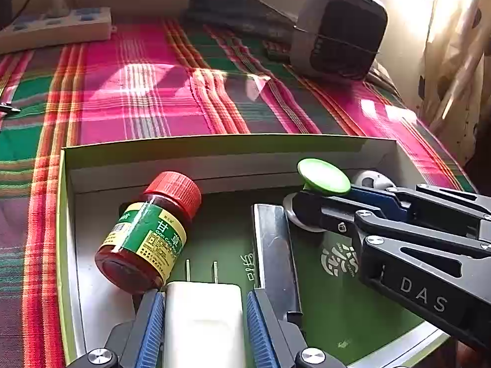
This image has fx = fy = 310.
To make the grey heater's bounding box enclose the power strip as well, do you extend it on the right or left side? left
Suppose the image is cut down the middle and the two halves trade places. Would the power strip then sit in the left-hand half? no
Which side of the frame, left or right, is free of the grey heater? left
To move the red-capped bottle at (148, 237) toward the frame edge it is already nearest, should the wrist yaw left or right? right
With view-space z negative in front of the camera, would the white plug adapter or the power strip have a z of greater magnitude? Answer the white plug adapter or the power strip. the power strip
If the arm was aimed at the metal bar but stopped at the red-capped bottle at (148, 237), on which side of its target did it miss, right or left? left
